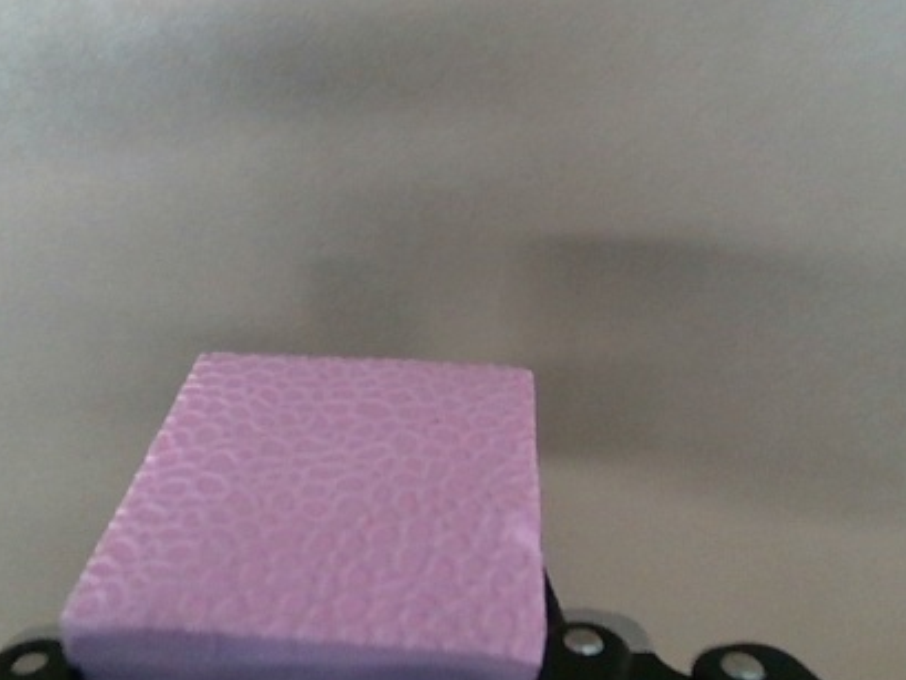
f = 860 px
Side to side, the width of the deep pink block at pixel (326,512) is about 6 cm.
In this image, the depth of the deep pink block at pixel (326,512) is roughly 12 cm.
